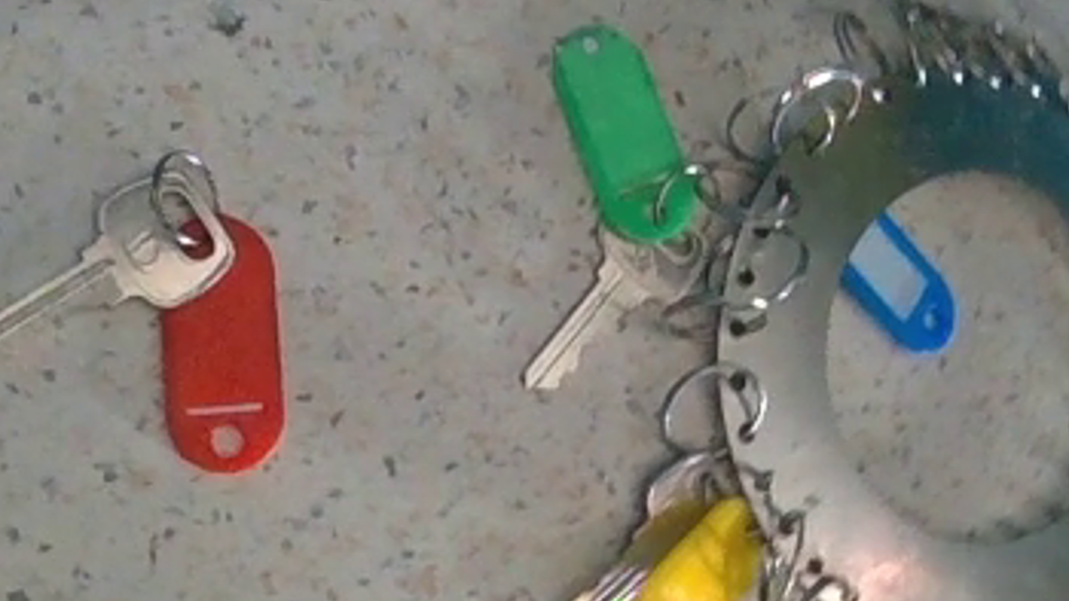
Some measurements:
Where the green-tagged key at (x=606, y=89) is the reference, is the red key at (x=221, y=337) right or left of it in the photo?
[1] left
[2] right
1

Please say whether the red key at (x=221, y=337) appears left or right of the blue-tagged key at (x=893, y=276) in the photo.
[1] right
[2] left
2

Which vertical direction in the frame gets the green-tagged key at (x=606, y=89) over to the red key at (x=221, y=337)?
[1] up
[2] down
2

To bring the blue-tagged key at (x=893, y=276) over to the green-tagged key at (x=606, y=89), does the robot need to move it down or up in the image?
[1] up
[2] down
1

